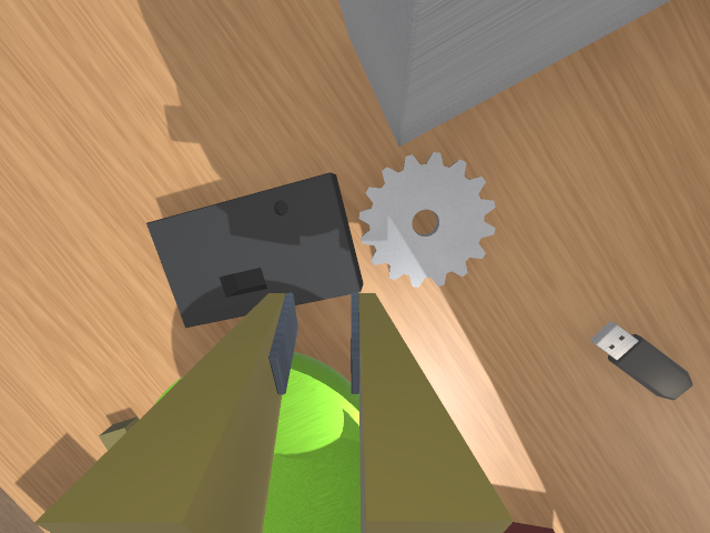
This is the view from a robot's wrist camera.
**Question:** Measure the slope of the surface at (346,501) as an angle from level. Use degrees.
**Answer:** 61

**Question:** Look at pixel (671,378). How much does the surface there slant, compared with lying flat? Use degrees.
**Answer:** 0

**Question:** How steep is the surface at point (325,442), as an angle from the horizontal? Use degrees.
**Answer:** 0

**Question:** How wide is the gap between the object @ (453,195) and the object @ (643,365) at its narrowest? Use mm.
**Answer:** 63

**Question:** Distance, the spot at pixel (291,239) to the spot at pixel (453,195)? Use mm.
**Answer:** 69

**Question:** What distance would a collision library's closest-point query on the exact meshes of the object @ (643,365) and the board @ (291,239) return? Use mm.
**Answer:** 104

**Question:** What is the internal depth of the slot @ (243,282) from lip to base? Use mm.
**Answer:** 12

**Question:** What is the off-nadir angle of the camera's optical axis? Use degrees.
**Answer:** 14

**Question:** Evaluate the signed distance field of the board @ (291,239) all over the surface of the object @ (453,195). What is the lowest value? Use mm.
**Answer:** 5

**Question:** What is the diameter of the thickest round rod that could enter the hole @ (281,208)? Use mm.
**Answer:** 6

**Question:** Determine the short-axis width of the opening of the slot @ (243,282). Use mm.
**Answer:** 10

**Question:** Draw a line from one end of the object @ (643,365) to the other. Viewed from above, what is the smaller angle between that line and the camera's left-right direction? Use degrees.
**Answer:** 36

